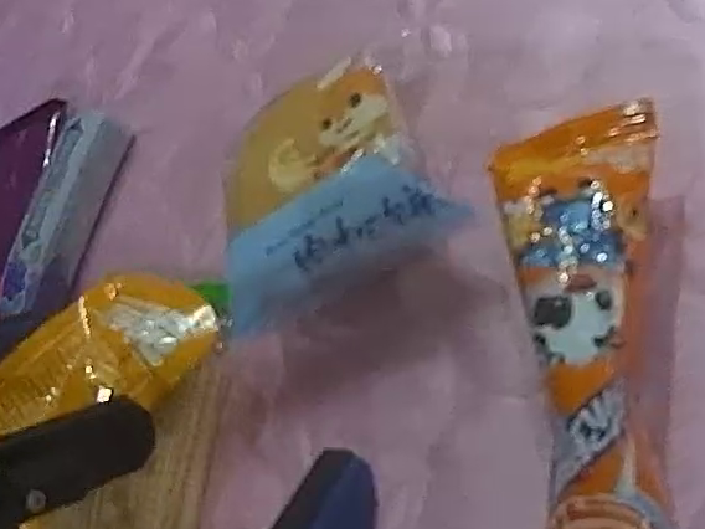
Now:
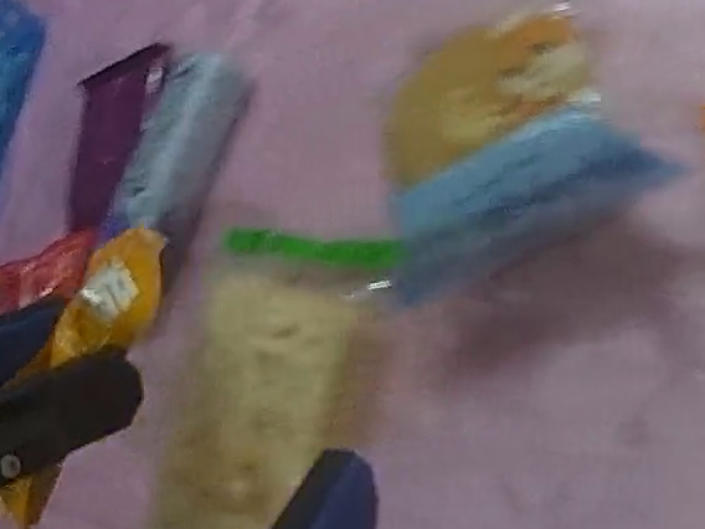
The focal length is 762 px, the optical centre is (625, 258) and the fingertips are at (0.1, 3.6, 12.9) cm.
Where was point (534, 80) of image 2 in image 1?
[344, 130]
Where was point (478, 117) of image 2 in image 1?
[300, 165]
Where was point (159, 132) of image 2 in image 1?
[50, 184]
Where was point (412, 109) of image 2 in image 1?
[251, 159]
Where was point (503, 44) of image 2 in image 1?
[328, 95]
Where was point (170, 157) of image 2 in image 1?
[58, 207]
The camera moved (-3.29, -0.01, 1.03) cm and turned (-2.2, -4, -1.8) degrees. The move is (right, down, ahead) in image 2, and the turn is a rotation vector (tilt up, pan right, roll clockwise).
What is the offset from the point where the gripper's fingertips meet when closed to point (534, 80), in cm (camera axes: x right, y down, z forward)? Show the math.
In image 1: (344, 130)
Lens distortion: too large to triangulate
Depth by eye ≈ 15.8 cm
Right of the camera = (x - centre x) * depth / focal length = (534 - 625) * 15.8 / 762 = -1.9 cm
Down from the camera = (y - centre y) * depth / focal length = (80 - 258) * 15.8 / 762 = -3.7 cm
From the fingertips = (right, down, depth) - fingertips = (-1.9, -3.7, 15.8) - (0.1, 3.6, 12.9) = (-2.0, -7.3, 2.9) cm
Between the fingers? no
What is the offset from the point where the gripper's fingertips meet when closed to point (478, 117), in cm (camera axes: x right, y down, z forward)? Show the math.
In image 1: (300, 165)
Lens distortion: too large to triangulate
Depth by eye ≈ 16.0 cm
Right of the camera = (x - centre x) * depth / focal length = (478 - 625) * 16.0 / 762 = -3.1 cm
Down from the camera = (y - centre y) * depth / focal length = (117 - 258) * 16.0 / 762 = -3.0 cm
From the fingertips = (right, down, depth) - fingertips = (-3.1, -3.0, 16.0) - (0.1, 3.6, 12.9) = (-3.2, -6.6, 3.1) cm
Between the fingers? no
